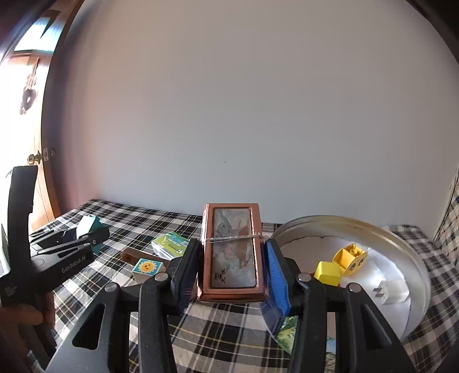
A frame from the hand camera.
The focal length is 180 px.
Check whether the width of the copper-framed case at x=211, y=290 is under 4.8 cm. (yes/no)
Yes.
